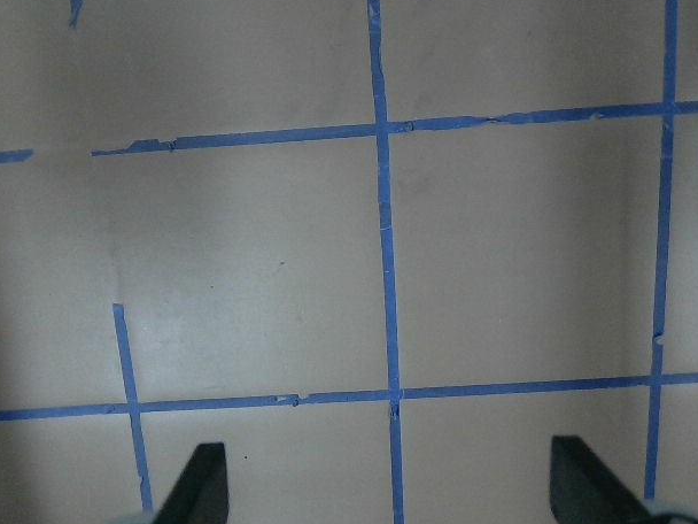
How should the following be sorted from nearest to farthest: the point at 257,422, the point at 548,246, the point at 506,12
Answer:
the point at 506,12 → the point at 548,246 → the point at 257,422

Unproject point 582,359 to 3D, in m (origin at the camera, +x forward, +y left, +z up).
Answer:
(0.482, -0.210, -0.087)

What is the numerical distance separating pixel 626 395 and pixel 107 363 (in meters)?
0.477

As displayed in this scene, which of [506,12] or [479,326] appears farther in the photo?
[479,326]

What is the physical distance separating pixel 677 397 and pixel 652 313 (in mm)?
85

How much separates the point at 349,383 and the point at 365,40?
29.7cm

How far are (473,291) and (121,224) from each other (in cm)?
31.5

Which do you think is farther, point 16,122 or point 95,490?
point 95,490

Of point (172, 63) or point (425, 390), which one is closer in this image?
point (172, 63)

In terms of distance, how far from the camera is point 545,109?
0.441 metres

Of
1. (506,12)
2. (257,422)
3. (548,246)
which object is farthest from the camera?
(257,422)

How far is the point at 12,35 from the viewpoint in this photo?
43.8cm

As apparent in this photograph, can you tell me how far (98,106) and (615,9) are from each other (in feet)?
1.415

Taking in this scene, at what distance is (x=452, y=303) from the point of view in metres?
0.475

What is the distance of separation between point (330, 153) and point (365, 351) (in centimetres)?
17.8

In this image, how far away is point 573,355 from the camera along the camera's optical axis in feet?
1.581

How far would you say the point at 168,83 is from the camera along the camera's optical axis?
0.443m

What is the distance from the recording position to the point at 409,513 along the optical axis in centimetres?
51.5

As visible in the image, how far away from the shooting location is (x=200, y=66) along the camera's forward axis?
440 millimetres

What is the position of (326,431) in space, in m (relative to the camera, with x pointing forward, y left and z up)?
(0.501, 0.021, -0.159)

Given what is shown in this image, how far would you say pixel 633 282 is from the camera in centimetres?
46.8

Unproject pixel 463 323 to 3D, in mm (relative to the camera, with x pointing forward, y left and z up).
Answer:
(478, -102, -55)

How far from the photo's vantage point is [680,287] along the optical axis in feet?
1.535
